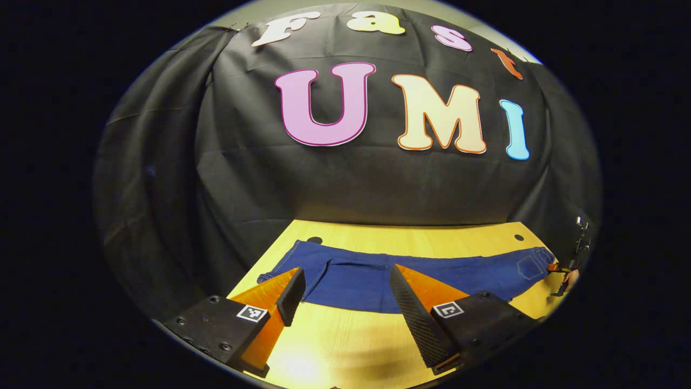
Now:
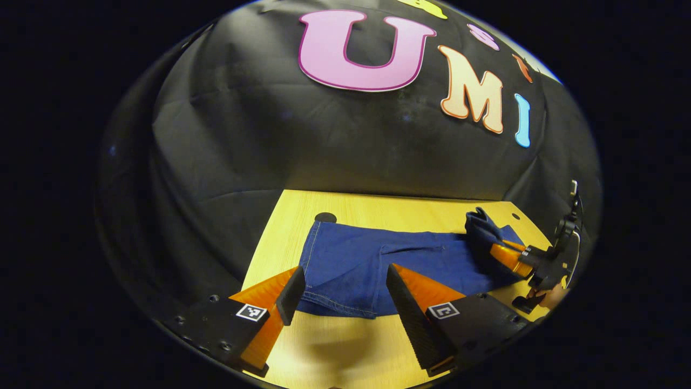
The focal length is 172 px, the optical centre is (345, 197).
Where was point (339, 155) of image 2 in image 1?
[325, 194]
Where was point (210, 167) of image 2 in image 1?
[241, 201]
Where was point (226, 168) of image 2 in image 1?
[252, 202]
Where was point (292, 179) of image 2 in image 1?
[301, 212]
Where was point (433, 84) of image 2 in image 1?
[389, 122]
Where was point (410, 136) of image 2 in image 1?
[376, 175]
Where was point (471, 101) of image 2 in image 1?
[434, 129]
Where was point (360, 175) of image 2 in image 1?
[344, 209]
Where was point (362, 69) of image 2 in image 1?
[324, 127]
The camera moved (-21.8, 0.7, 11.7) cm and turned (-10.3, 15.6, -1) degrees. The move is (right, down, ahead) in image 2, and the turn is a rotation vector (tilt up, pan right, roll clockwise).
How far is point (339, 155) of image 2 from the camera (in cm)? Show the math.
In image 1: (325, 194)
Lens distortion: small
Without the rotation = (325, 194) rotated by (10.3, -15.6, 1) degrees = (274, 160)
Parallax in x = 274 - 339 = -65 px
Pixels from centre = 274 - 345 = -71 px
Depth = (focal length * move right - pixels from centre * move ahead) / parallax = (172 * (-21.8) - (-71) * 11.7) / (-65) = (-3749.6 - (-830.7)) / (-65) = -2918.9 / (-65) = 44.9 cm
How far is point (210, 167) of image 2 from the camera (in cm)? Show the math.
In image 1: (241, 201)
Lens distortion: too large to triangulate
Estimated depth ≈ 39.7 cm
